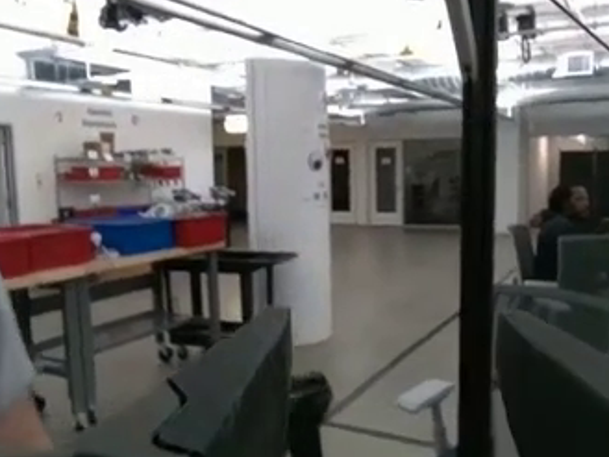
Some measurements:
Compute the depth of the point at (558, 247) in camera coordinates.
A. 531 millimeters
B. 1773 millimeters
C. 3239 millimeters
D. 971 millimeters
C. 3239 millimeters
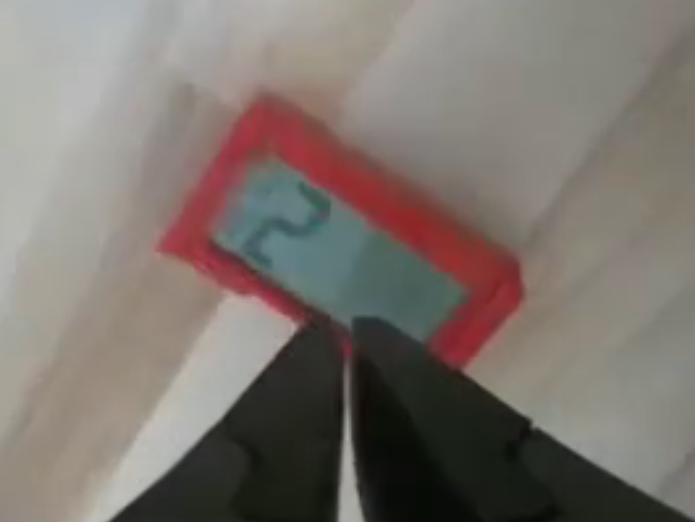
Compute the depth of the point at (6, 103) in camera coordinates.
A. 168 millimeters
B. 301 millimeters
A. 168 millimeters
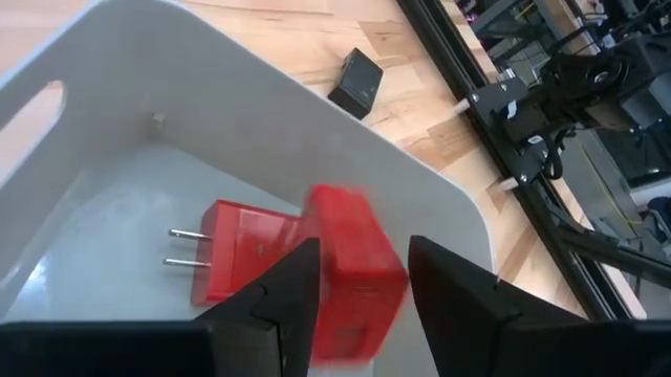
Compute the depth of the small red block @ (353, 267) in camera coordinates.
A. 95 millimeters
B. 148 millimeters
A. 95 millimeters
